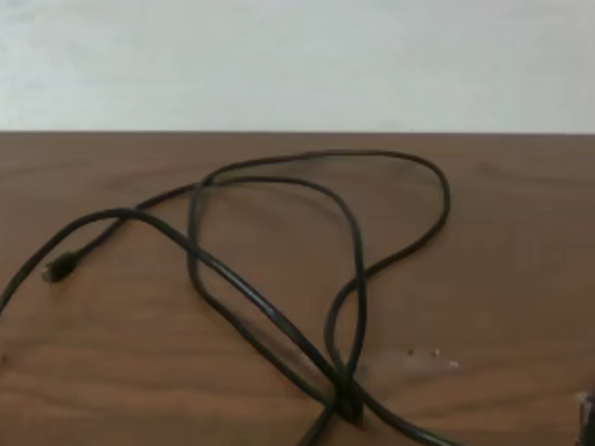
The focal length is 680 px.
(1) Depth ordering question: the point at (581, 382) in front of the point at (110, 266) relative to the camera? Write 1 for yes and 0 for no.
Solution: 1
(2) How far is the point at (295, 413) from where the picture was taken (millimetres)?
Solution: 322 mm from the camera.
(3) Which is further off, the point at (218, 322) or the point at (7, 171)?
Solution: The more distant is the point at (7, 171).
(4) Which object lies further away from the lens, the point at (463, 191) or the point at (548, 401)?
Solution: The point at (463, 191).
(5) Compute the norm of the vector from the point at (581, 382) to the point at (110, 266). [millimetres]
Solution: roughly 276 mm
